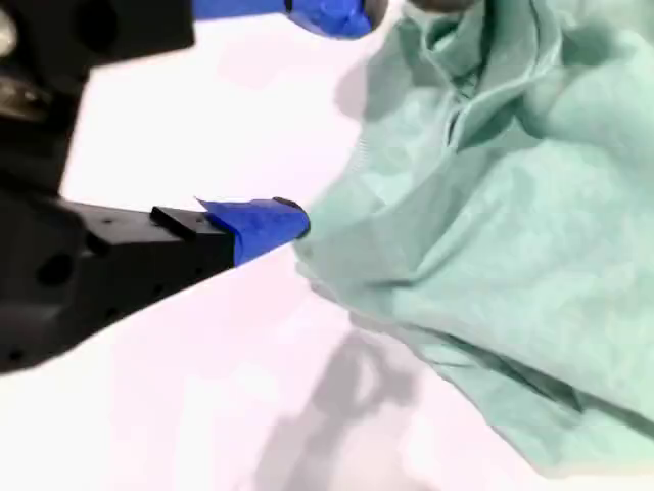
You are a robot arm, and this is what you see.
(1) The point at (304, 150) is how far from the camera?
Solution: 17.4 centimeters
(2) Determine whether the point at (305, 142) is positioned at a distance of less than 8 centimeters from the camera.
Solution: no
